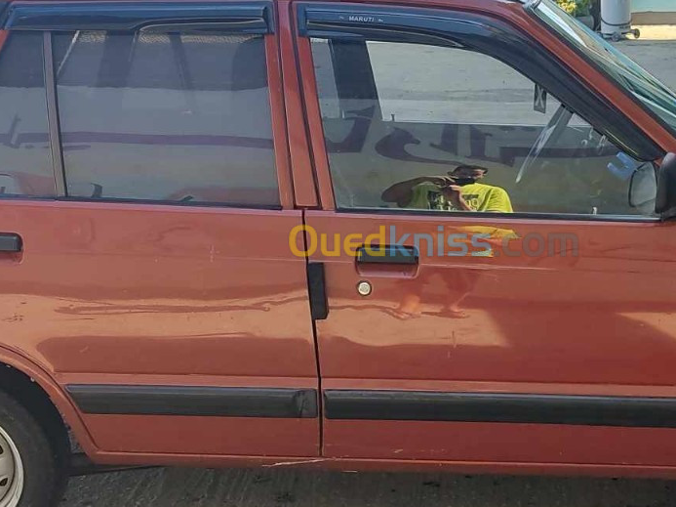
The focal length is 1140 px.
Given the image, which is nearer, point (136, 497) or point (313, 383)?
point (313, 383)

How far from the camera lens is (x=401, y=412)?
10.5 ft

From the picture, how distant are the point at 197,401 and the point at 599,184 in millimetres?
1284

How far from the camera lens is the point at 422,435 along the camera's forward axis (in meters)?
3.23

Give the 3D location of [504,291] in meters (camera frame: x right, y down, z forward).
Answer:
(0.45, 0.10, 3.05)

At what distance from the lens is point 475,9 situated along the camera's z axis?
3.14 m

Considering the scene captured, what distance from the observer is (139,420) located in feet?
10.9

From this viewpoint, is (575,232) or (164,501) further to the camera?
(164,501)

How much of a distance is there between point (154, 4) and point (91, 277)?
0.78 meters

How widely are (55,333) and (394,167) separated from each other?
1050 mm

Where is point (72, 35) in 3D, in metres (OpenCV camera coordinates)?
(-0.73, -0.60, 3.24)

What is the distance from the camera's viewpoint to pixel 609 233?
3009 millimetres

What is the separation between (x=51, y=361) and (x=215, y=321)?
0.49m

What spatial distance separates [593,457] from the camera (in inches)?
126

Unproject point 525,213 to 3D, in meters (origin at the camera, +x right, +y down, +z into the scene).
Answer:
(0.51, -0.11, 3.09)

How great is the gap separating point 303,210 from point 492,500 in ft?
4.25

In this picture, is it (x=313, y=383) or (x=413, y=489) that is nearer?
(x=313, y=383)

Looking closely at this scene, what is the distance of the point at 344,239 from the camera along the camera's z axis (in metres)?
3.09

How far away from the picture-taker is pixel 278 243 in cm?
310

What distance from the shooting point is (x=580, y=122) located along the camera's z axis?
3.16 metres

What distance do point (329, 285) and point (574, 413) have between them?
2.51ft
